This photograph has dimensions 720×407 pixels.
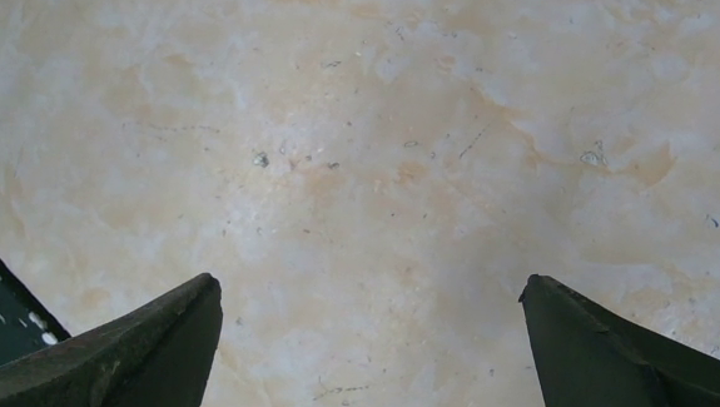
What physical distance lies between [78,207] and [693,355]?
34.8 cm

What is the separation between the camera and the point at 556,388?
120 millimetres

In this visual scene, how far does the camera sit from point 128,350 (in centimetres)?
9.6

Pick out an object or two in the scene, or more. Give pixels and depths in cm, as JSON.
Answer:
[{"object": "beige marbled tabletop", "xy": [423, 94], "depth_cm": 27.1}]

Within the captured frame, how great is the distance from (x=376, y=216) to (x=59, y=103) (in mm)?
225

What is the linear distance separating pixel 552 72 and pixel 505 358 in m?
0.137

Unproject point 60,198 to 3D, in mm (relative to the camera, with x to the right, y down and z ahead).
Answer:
(-188, -3, 351)

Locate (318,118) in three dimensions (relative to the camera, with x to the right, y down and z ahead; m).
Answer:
(-0.021, -0.045, 0.291)

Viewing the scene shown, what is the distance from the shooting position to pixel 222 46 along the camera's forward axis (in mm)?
313

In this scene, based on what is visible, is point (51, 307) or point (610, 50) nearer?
point (610, 50)

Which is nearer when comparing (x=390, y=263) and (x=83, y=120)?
(x=390, y=263)

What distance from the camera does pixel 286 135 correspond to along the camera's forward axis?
0.297 meters

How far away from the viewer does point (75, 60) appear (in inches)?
13.81

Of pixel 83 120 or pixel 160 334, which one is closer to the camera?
pixel 160 334

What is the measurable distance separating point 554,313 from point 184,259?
24.2 cm

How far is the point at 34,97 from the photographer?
0.361 meters

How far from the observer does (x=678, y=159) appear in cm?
23.0

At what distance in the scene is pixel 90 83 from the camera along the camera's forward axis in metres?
0.346
